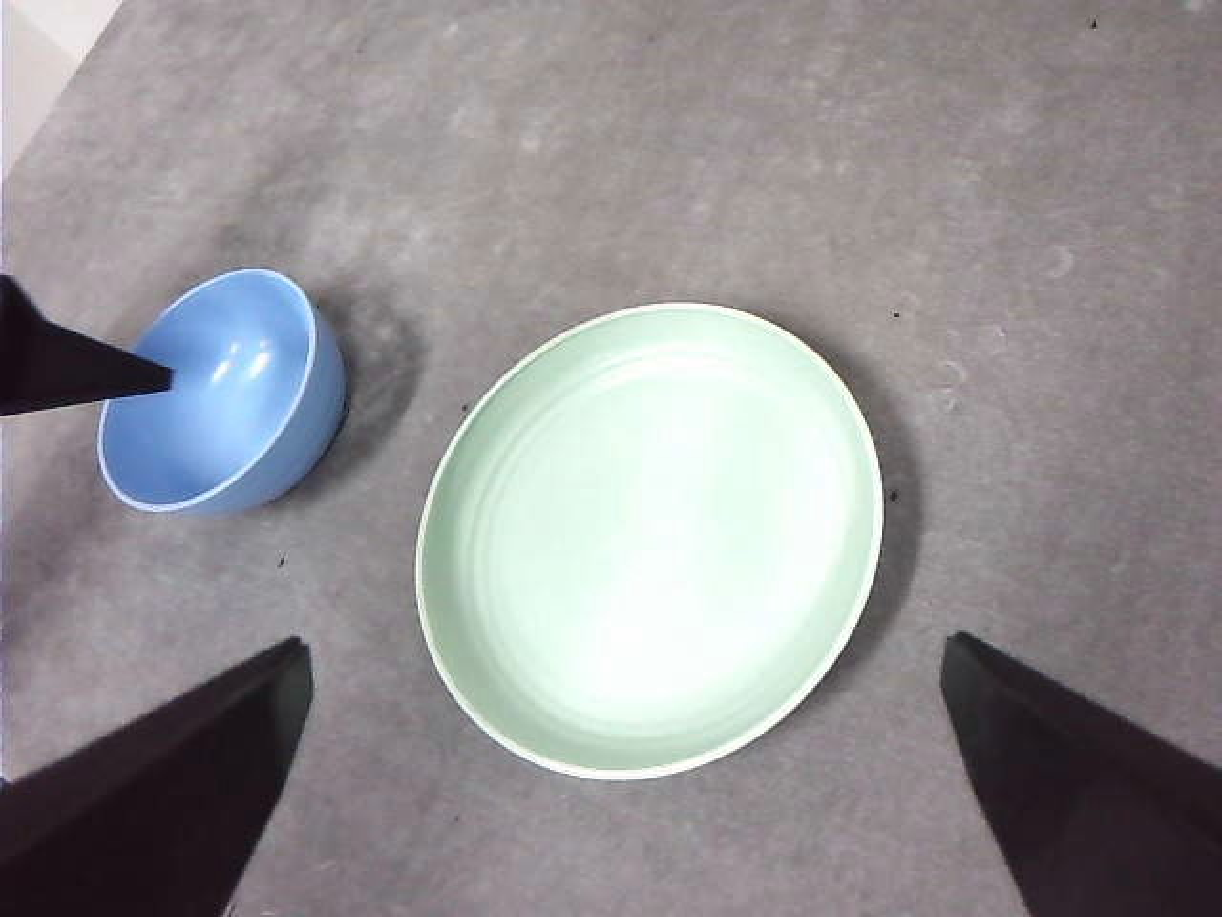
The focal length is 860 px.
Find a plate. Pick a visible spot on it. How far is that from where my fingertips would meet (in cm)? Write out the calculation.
Where the fingertips would meet: pixel (633, 663), depth ≈ 12.3 cm
Plate: pixel (652, 537), depth ≈ 36.2 cm
Ahead = object depth - fingertip depth = 36.2 - 12.3 = 23.9 cm
Right of the fingertips ≈ 1.0 cm
Down from the fingertips ≈ 0.5 cm
Total distance = √(ahead² + right² + down²) = √(23.9² + 1.0² + 0.5²) = 23.9 cm
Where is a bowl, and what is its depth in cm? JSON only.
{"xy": [209, 390], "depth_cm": 48.6}
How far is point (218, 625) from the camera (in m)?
0.438
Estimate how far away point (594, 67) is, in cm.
49.8
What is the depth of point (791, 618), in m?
0.325
